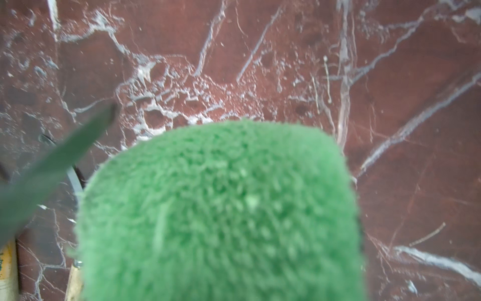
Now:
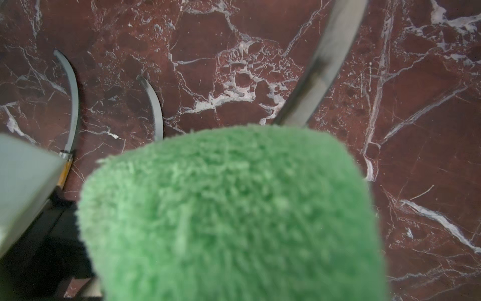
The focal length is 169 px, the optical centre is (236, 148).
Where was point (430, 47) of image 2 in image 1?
[426, 6]
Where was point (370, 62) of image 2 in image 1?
[324, 57]
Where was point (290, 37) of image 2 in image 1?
[199, 45]
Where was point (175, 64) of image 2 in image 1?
[73, 114]
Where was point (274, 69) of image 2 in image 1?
[190, 96]
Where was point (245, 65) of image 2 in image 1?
[152, 98]
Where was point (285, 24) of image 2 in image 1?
[188, 26]
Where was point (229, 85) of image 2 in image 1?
[140, 128]
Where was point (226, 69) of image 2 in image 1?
[131, 109]
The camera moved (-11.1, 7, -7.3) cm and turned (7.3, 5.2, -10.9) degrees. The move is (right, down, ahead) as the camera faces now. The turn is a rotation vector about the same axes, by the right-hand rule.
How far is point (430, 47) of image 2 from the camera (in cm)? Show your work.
Same point in image 1: (426, 6)
Lens distortion: small, but non-square pixels can throw off triangulation
Estimated depth ≈ 22.3 cm
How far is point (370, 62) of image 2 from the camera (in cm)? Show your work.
Same point in image 1: (324, 57)
Lens distortion: small, but non-square pixels can throw off triangulation
Estimated depth ≈ 23.2 cm
